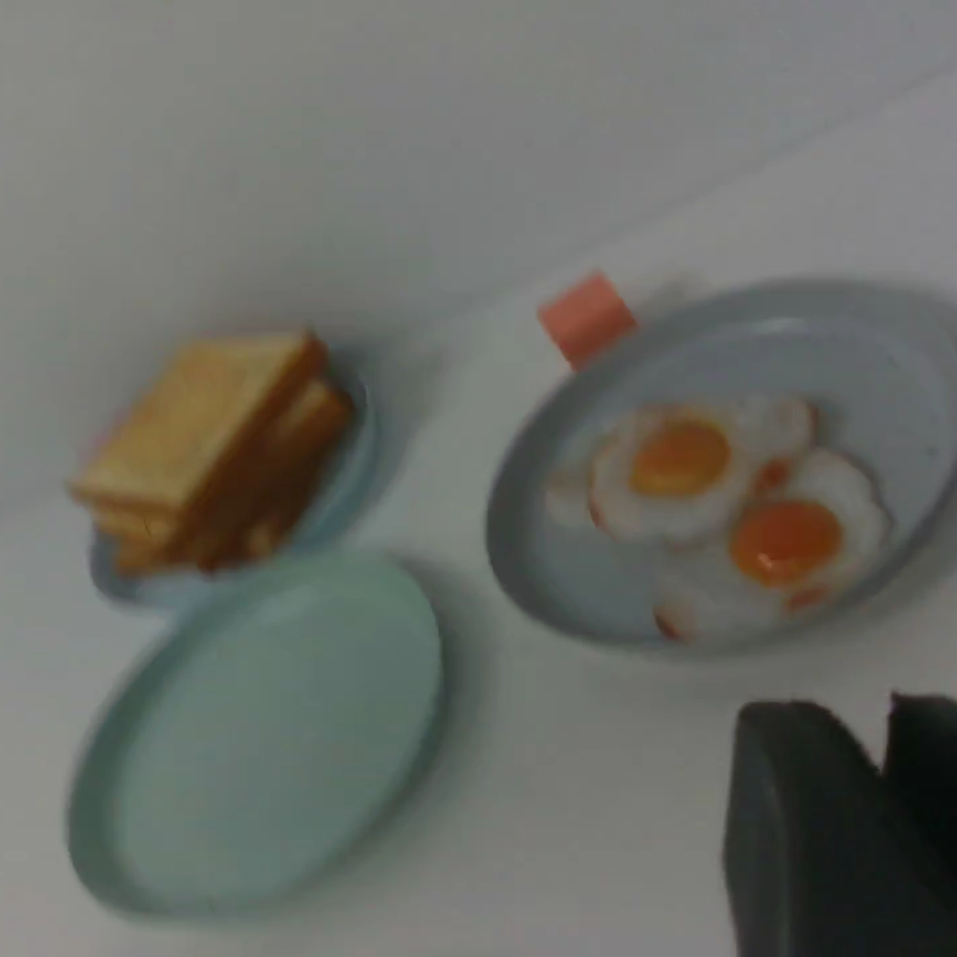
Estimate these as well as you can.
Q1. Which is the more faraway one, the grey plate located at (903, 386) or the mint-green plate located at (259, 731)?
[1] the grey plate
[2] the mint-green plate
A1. [2]

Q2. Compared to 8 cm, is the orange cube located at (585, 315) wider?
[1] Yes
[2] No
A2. [2]

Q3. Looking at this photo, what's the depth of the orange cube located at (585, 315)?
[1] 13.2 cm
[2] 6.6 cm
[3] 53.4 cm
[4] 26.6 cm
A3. [3]

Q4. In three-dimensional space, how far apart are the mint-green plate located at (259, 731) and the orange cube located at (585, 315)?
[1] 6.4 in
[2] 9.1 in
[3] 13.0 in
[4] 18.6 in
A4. [2]

